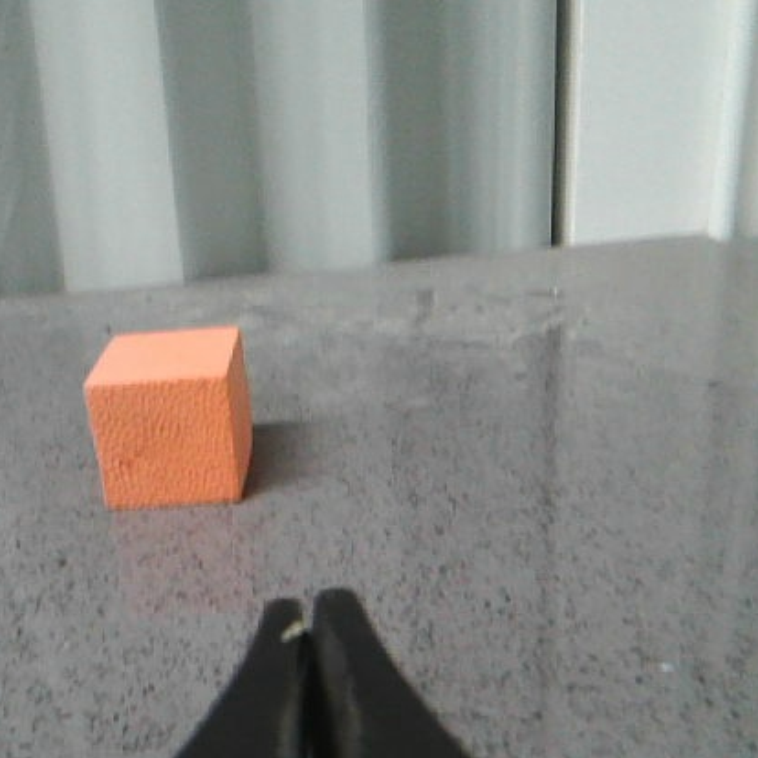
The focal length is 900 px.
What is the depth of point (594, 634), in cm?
29.1
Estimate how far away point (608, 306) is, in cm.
59.2
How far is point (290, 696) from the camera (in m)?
0.087
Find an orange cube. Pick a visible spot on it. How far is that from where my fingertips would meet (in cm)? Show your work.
Where the fingertips would meet: pixel (330, 663), depth ≈ 11.7 cm
Orange cube: pixel (169, 405), depth ≈ 37.1 cm
Ahead = object depth - fingertip depth = 37.1 - 11.7 = 25.4 cm
Right of the fingertips ≈ -6.0 cm
Down from the fingertips ≈ -3.6 cm
Straight-line distance = √(ahead² + right² + down²) = √(25.4² + (-6.0)² + (-3.6)²) = 26.3 cm
